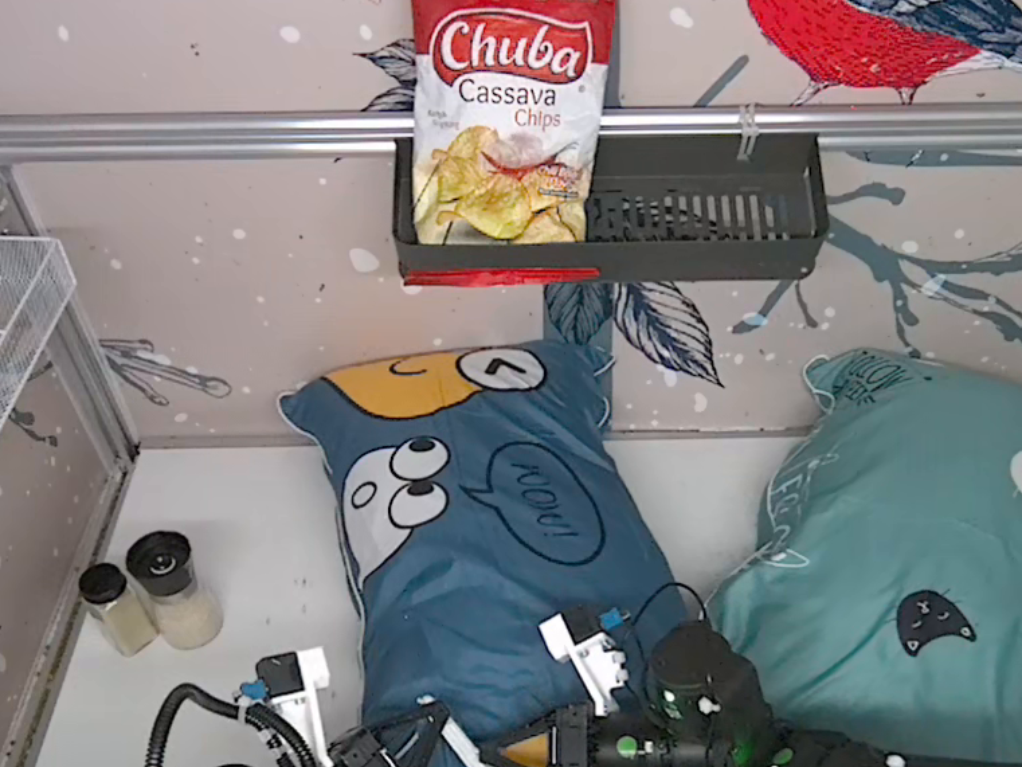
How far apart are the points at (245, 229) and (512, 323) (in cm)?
31.6
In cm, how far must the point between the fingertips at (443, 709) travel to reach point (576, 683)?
10.9
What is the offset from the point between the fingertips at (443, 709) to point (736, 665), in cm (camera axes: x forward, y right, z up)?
-12.0, 20.6, 5.3
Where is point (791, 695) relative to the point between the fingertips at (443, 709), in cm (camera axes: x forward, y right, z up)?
9.8, 30.0, -0.6
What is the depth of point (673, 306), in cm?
115.7
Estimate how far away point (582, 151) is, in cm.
88.3
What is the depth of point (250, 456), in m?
1.230
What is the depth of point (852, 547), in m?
0.923
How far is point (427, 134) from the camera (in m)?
0.881
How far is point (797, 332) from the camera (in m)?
1.182
